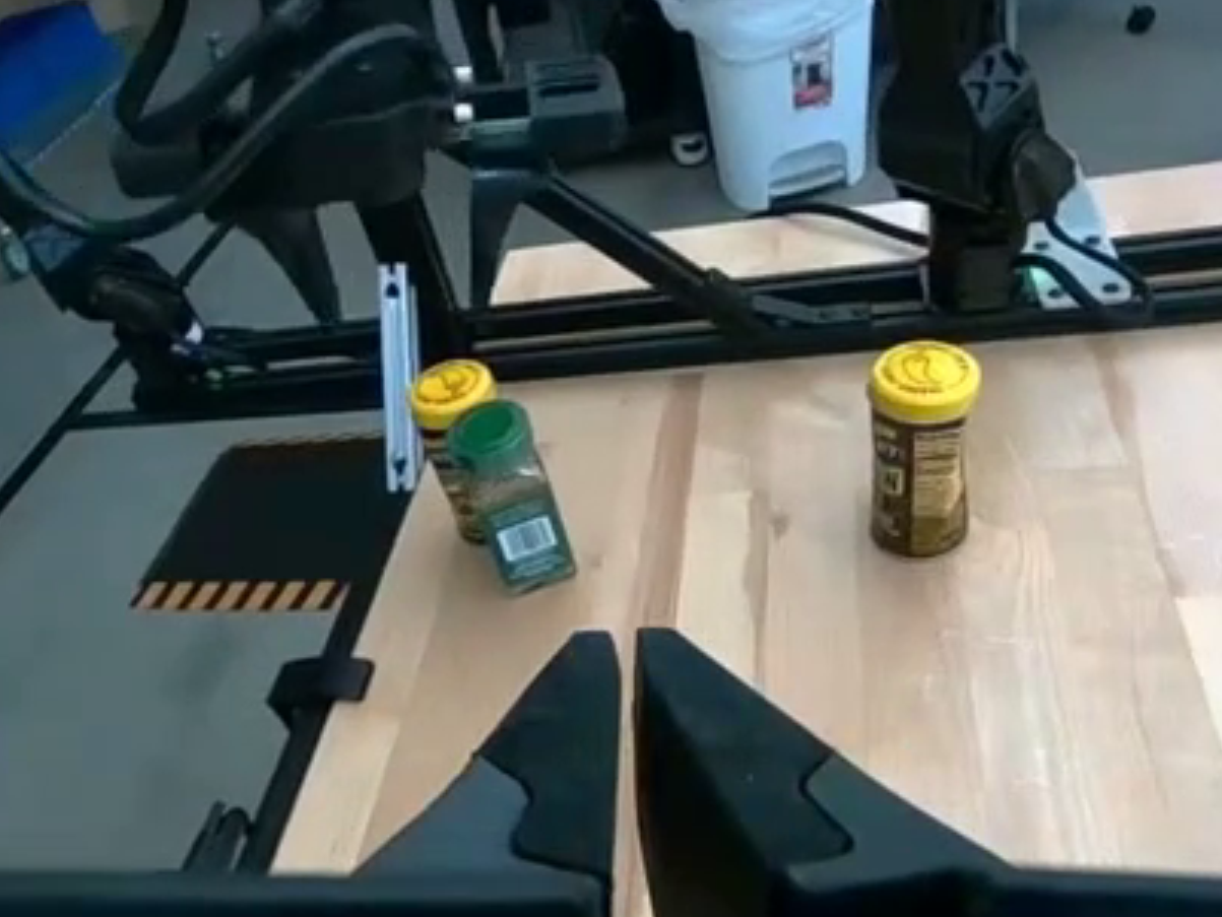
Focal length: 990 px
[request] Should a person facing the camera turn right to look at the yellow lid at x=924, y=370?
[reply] No
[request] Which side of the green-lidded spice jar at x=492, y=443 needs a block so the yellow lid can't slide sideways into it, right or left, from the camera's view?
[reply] Right
